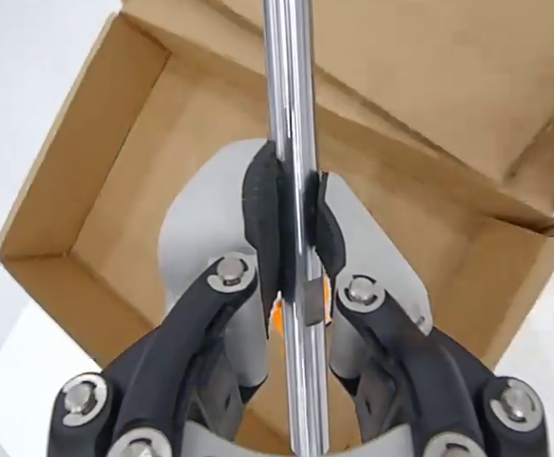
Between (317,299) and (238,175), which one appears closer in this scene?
(238,175)

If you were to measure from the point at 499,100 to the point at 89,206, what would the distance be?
1.068 ft

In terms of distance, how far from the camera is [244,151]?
0.379 feet

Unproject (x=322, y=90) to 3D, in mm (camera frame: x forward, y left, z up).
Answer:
(236, -26, 78)

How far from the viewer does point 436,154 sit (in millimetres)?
212

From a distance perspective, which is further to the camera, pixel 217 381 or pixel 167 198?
pixel 167 198

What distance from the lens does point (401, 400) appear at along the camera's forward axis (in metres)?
0.07

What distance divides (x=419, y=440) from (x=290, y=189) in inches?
2.75

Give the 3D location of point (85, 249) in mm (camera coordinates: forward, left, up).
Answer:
(380, 166, -18)

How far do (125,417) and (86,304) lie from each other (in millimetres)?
298

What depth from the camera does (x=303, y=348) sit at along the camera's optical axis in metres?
0.13

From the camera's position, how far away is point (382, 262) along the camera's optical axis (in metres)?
0.10

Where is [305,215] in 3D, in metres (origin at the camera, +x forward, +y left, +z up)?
(0.118, -0.008, 0.004)

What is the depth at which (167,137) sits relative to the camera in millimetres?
354

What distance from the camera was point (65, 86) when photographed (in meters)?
1.33

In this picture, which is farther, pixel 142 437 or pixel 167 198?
pixel 167 198

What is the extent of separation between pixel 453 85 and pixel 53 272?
1.065ft

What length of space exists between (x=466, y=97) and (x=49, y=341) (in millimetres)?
396

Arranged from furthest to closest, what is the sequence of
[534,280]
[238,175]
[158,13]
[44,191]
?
[44,191] > [158,13] > [534,280] > [238,175]

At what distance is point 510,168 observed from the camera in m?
0.20

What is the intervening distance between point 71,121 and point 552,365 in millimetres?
359

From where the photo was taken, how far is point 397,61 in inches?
8.85

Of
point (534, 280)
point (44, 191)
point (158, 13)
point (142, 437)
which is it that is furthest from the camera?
point (44, 191)
